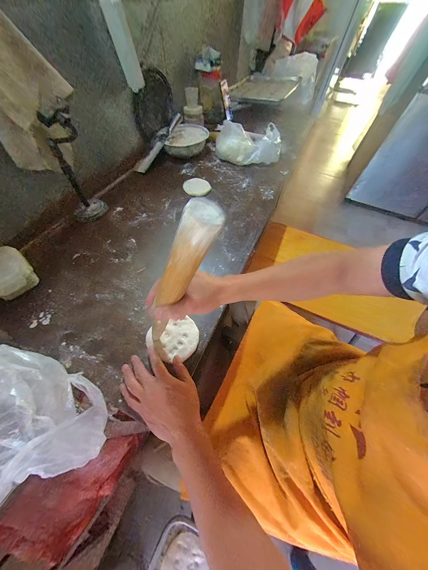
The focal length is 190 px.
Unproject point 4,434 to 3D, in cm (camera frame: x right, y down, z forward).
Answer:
(-18.9, 13.5, 17.3)

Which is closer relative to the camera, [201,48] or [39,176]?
[39,176]

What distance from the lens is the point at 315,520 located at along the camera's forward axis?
0.320 metres

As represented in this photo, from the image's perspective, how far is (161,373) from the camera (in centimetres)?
33.9

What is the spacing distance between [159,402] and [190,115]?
127.1 centimetres

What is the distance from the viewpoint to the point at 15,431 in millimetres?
176

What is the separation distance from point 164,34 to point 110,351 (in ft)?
3.879

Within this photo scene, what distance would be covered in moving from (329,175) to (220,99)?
180.0 cm

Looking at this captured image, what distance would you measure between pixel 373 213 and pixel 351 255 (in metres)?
2.184

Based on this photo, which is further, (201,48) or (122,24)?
(201,48)

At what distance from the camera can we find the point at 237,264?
54.5cm

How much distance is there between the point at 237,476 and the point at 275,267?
0.434 m

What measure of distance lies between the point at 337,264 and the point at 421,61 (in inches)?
78.58

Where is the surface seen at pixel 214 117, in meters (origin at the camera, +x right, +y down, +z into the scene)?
(0.003, -0.981, 1.123)

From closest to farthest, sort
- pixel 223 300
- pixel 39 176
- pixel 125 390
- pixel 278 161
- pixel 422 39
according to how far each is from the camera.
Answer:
1. pixel 223 300
2. pixel 125 390
3. pixel 39 176
4. pixel 278 161
5. pixel 422 39

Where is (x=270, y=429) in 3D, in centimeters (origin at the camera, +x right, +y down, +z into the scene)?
(11.4, 29.4, 39.0)

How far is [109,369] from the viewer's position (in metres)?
0.381

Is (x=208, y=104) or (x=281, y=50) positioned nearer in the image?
(x=208, y=104)

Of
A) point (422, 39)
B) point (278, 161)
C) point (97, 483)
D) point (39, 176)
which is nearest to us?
point (97, 483)

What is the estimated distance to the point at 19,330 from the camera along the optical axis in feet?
1.371

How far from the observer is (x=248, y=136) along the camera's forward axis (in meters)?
0.953

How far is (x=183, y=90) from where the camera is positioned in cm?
89.9

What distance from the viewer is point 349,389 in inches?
11.90
